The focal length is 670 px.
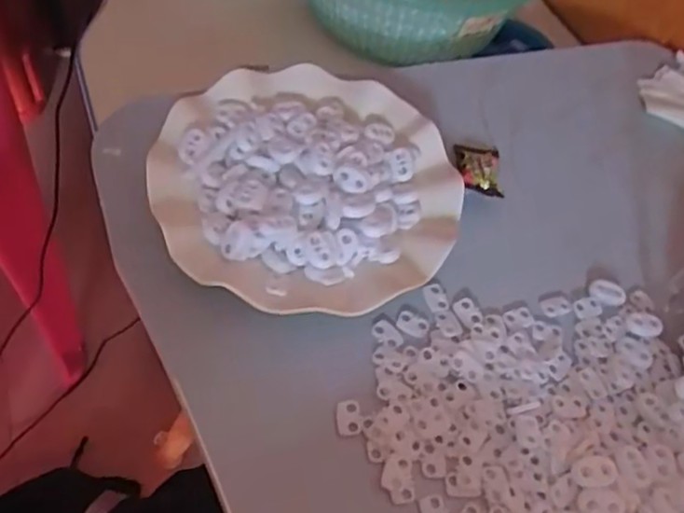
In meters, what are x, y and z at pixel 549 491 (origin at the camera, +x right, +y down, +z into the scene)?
(0.104, 0.117, 0.336)

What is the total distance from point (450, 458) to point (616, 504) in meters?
0.08

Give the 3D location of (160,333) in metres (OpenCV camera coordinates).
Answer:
(-0.100, 0.042, 0.371)

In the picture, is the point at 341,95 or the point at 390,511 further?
the point at 341,95

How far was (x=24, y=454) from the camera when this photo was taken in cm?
100.0

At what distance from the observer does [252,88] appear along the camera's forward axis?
43.8cm

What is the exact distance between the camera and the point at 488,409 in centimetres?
35.7

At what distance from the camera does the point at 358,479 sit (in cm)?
33.3

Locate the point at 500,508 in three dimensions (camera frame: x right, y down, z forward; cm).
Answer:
(7.8, 12.3, 32.9)

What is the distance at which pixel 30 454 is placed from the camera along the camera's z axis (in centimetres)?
99.9

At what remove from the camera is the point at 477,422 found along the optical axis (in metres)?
0.35

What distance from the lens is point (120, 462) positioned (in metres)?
1.01

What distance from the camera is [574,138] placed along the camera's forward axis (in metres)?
0.51

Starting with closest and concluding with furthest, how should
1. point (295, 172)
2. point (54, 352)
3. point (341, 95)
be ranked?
point (295, 172), point (341, 95), point (54, 352)

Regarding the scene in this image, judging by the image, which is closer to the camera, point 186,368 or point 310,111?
point 186,368

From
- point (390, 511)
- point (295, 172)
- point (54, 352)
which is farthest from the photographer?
point (54, 352)

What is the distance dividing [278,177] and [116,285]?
73.1cm

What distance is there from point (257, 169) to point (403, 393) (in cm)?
15.7

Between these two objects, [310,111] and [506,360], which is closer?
[506,360]

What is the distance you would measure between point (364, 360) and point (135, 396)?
2.570ft

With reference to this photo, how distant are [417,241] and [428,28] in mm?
259

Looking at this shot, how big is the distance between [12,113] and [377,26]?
23.14 inches

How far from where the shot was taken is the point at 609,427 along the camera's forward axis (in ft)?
1.20
